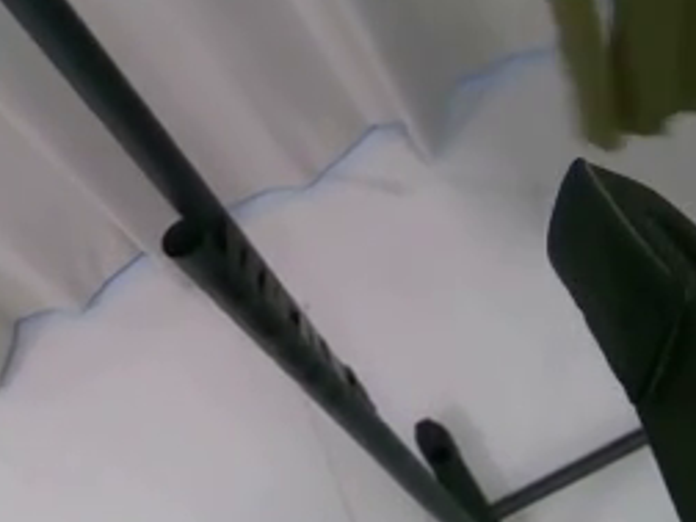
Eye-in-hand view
**What's the camera depth reading for pixel 435,161? Give it in centimetres. No need to be exact. Format: JSON**
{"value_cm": 135}

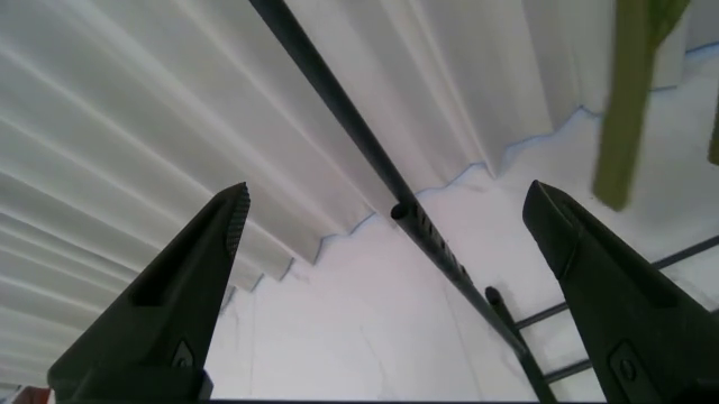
**What's the camera depth reading for pixel 666,62? Give it in centimetres. No need to be exact. Format: JSON**
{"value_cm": 105}

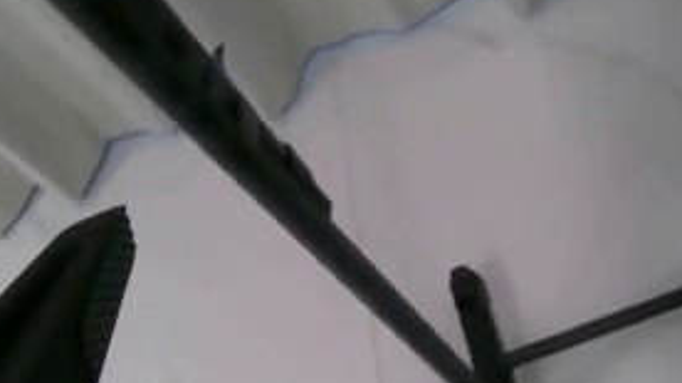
**What's the camera depth reading for pixel 315,337? Give it in centimetres. No need to be exact. Format: JSON**
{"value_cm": 101}

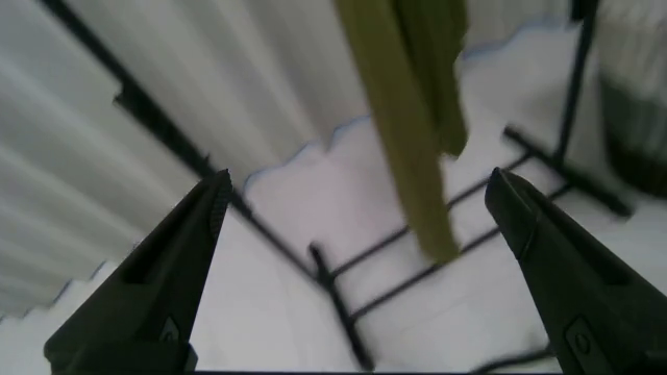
**What's the camera depth reading for pixel 84,96? Give it in centimetres. No need to be exact. Format: JSON**
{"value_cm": 98}

